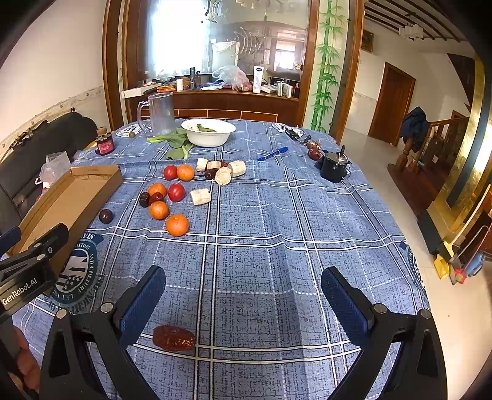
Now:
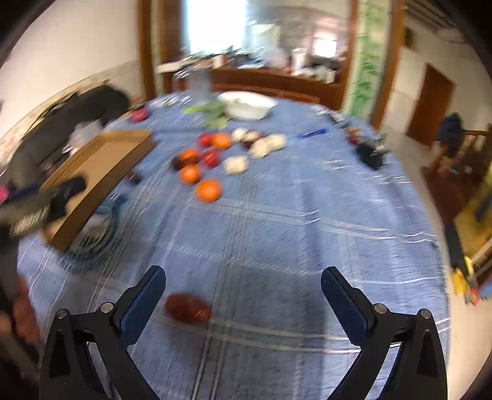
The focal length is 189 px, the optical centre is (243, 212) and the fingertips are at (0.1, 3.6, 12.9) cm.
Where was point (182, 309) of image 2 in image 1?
[169, 339]
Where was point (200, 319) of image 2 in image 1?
[186, 346]
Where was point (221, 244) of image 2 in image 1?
[196, 275]
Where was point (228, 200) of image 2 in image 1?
[198, 232]
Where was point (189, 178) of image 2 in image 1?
[158, 213]
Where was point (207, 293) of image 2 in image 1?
[188, 322]
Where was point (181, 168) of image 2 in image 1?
[150, 204]
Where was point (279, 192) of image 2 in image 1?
[245, 218]
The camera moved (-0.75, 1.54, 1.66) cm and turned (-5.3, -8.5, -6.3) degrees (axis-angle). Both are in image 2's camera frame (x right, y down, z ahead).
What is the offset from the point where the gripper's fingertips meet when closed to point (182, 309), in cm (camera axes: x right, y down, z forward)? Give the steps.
Match in image 1: (169, 339)
Lens distortion: too large to triangulate
Depth by eye ≈ 15.0 cm
Right of the camera ≈ -5.5 cm
Down from the camera ≈ 8.8 cm
From the fingertips = (right, down, depth) - fingertips = (-5.5, 8.8, 15.0) - (0.1, 3.6, 12.9) = (-5.6, 5.2, 2.1) cm
Is that point where the fingertips would close? no
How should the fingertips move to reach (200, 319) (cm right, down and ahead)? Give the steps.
Match in image 1: (186, 346)
Lens distortion: too large to triangulate
Depth by eye ≈ 15.0 cm
Right of the camera ≈ -3.9 cm
Down from the camera ≈ 9.8 cm
From the fingertips = (right, down, depth) - fingertips = (-3.9, 9.8, 15.0) - (0.1, 3.6, 12.9) = (-4.0, 6.2, 2.1) cm
Is that point where the fingertips would close? no
